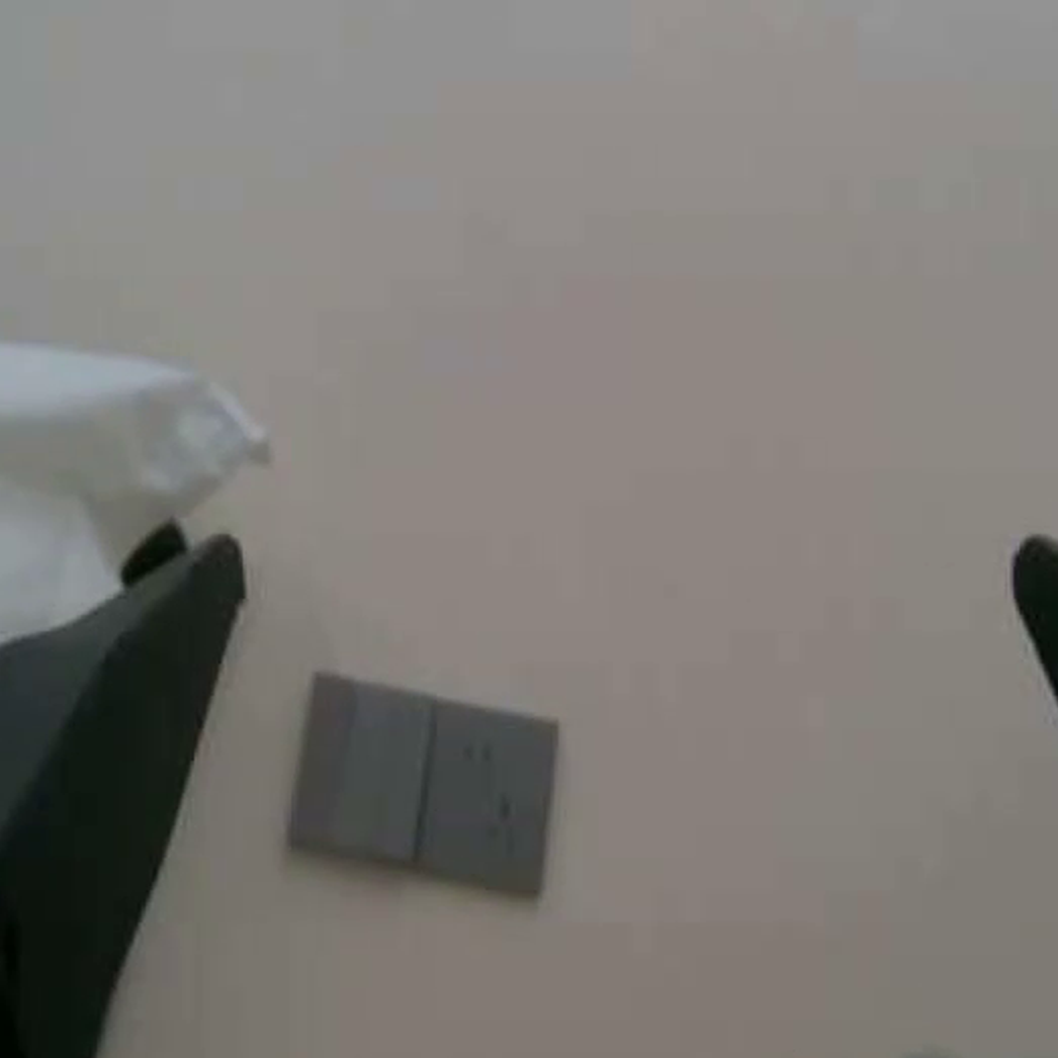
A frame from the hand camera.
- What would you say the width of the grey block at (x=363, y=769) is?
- Maybe 8 cm.
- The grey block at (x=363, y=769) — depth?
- 65 cm from the camera.
